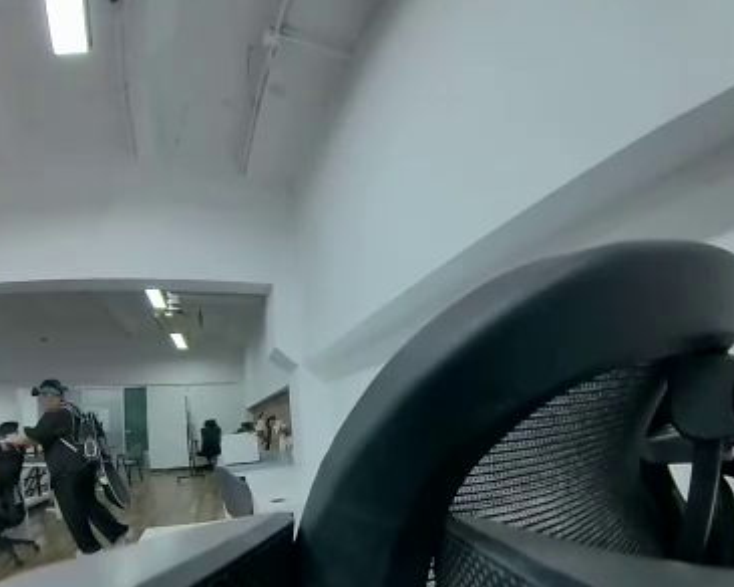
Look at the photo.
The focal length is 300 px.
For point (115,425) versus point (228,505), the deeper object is point (115,425).
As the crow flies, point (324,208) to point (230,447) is 1.91 metres.
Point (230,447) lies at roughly 2.07 metres from the camera.
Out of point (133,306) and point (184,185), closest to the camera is point (184,185).
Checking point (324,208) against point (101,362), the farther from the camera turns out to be point (101,362).
